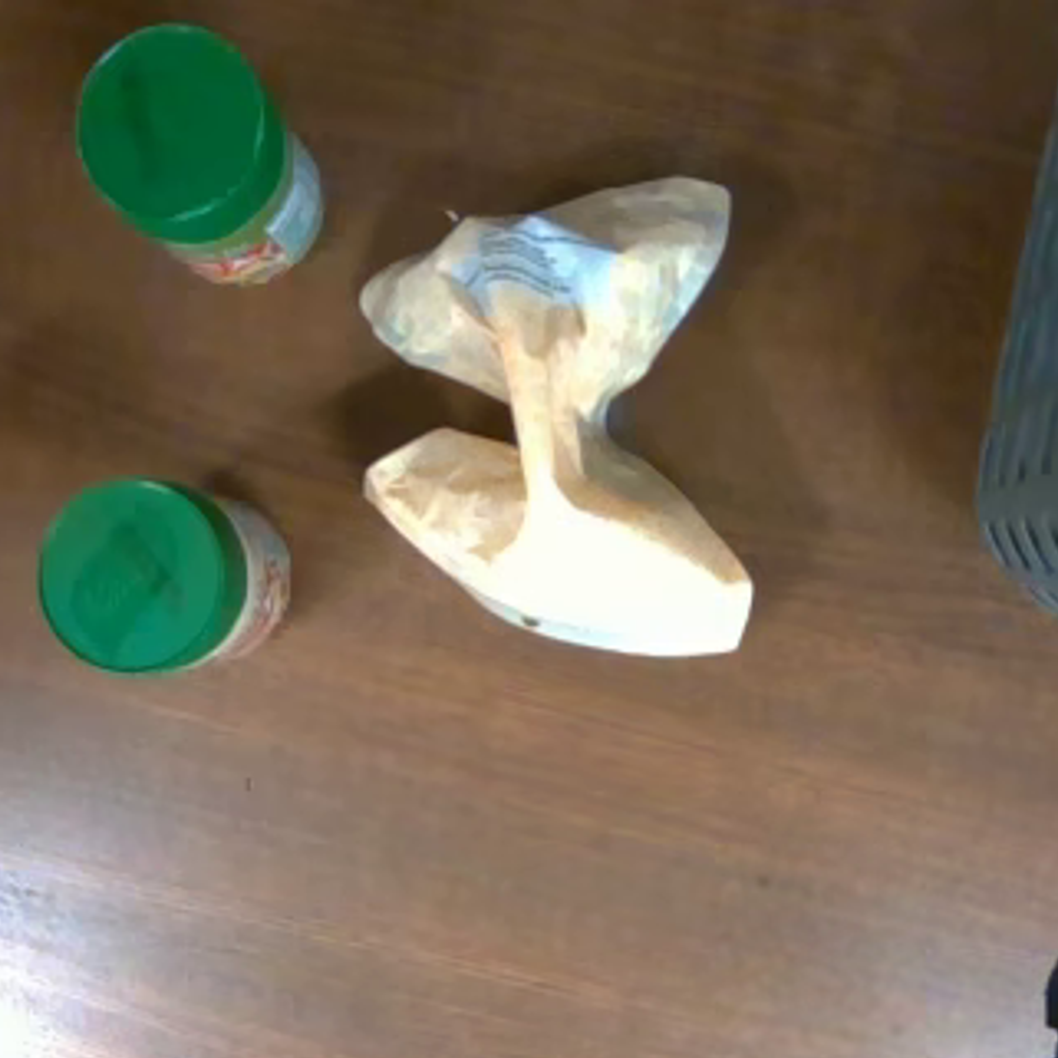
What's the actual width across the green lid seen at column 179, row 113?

7.1 cm

